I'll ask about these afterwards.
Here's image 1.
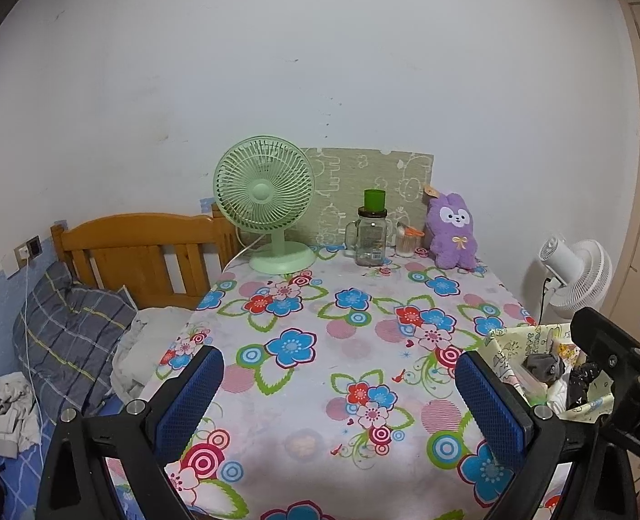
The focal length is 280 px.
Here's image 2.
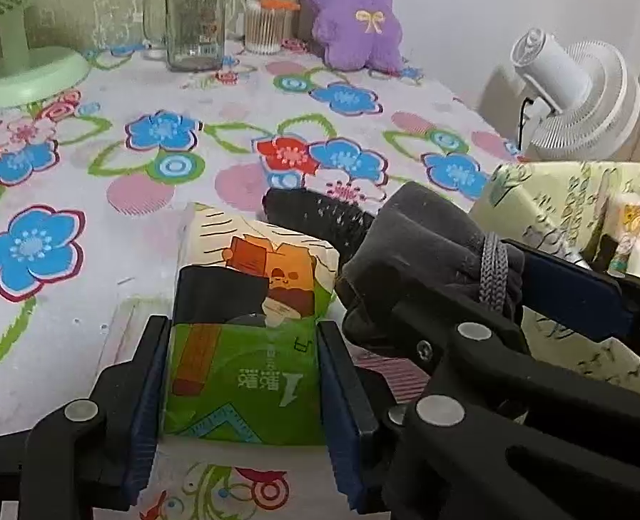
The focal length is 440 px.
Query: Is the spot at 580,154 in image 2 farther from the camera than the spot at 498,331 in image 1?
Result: yes
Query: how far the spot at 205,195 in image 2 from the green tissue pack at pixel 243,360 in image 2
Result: 0.244 meters
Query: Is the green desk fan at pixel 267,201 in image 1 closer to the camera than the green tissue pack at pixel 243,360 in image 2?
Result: no
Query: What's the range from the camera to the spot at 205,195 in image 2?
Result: 0.324 meters
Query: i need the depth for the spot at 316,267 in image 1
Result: 0.701 meters
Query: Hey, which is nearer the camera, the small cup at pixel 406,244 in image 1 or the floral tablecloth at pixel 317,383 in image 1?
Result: the floral tablecloth
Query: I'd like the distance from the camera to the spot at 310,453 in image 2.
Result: 0.101 meters
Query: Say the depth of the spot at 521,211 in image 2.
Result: 0.205 meters
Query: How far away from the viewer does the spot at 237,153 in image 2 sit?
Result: 0.371 meters
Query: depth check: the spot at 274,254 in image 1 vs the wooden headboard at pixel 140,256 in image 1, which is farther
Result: the wooden headboard at pixel 140,256 in image 1
